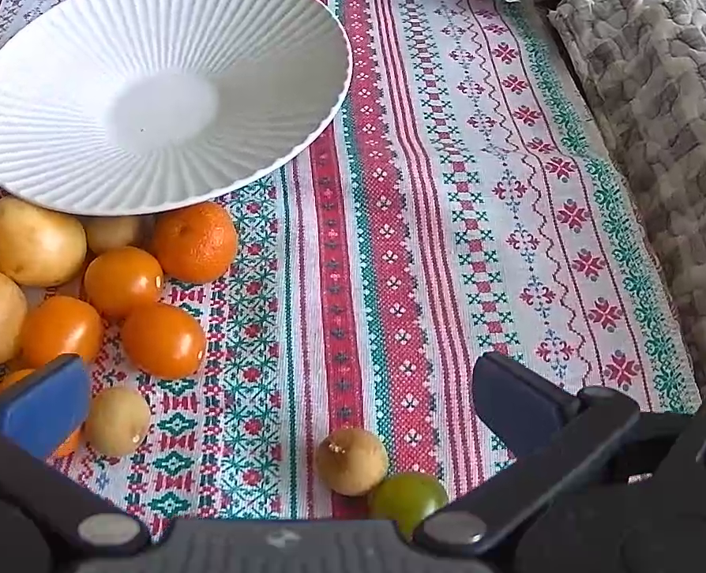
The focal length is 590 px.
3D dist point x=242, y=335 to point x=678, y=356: 20.4 cm
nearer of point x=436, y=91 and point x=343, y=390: point x=343, y=390
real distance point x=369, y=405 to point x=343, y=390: 1.3 cm
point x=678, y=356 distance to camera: 24.9 cm
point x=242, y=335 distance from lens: 25.3 cm
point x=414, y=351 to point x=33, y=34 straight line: 29.5 cm
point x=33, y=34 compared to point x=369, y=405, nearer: point x=369, y=405
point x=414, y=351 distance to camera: 25.0 cm
